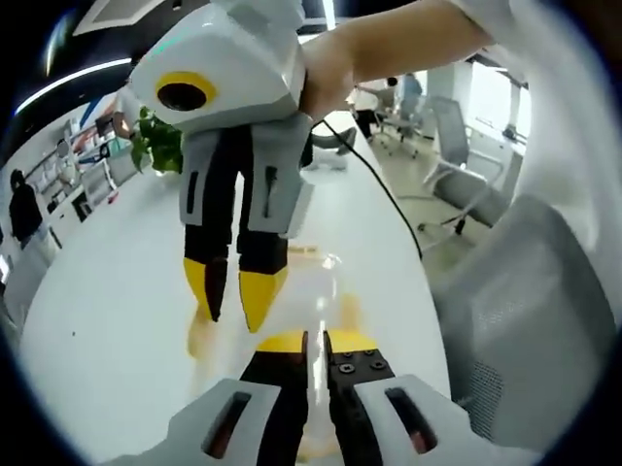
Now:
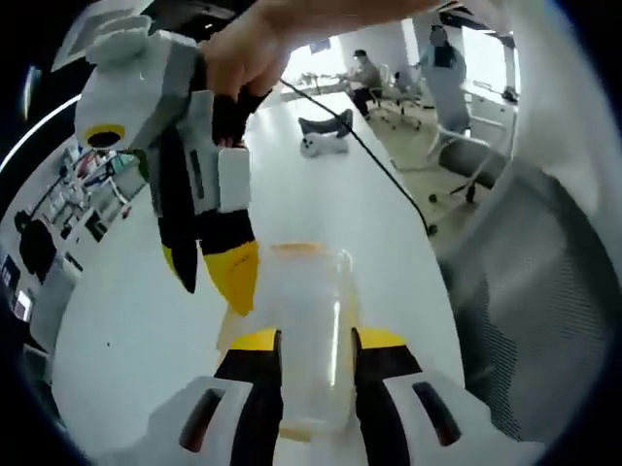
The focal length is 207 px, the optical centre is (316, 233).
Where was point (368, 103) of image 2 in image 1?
[372, 126]
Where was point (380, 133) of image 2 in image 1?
[378, 157]
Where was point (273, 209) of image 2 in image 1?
hidden
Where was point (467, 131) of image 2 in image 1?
[463, 164]
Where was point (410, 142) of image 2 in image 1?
[406, 169]
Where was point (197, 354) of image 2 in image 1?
[165, 357]
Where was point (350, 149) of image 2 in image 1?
[348, 167]
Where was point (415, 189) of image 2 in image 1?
[408, 215]
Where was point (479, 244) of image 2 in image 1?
[475, 274]
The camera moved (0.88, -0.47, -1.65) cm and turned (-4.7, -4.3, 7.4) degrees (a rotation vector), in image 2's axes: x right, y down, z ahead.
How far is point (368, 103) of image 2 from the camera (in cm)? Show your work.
Match in image 1: (372, 126)
Lens distortion: too large to triangulate
Depth by eye ≈ 335.4 cm
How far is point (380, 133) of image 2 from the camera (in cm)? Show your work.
Match in image 1: (378, 157)
Lens distortion: too large to triangulate
Depth by eye ≈ 249.0 cm
